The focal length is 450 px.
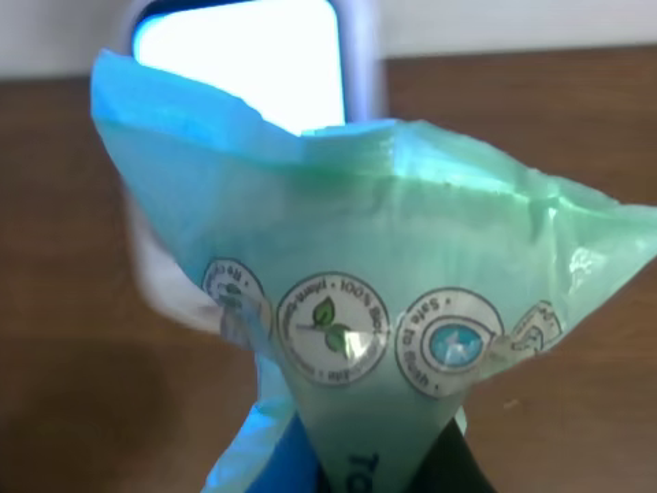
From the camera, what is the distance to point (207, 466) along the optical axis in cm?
20.0

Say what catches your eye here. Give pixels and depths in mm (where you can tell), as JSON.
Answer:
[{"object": "scanner", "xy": [242, 69]}, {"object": "teal plastic packet", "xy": [386, 247], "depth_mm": 63}]

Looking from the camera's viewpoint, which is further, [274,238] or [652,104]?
[652,104]

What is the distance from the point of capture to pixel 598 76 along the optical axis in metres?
0.197

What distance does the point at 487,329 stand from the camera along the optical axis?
0.204 feet

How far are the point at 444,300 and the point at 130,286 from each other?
0.203 metres

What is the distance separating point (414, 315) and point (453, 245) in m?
0.012

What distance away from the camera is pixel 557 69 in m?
0.203

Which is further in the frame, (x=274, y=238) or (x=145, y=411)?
(x=145, y=411)

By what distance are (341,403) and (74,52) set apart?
280 mm

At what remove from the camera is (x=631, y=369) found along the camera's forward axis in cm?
16.8

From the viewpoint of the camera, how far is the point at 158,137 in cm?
7.8

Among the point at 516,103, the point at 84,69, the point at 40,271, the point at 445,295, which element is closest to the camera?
the point at 445,295

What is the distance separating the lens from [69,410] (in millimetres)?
222

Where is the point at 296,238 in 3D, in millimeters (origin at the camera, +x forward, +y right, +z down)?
(65, -4, -1)

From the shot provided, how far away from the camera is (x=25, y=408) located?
0.745 ft

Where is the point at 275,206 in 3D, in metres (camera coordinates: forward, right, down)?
(0.068, -0.008, -0.006)

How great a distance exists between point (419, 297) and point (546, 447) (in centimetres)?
15.0
